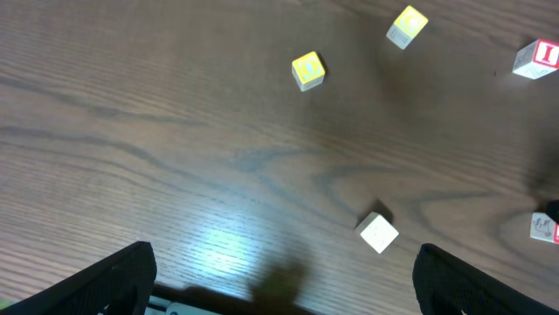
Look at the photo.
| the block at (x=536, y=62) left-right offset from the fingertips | 28.7 centimeters to the right |
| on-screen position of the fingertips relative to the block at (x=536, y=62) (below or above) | below |
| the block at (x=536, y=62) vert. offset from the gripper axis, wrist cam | 2.9 centimeters up |
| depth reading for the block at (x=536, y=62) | 31.6 centimeters |
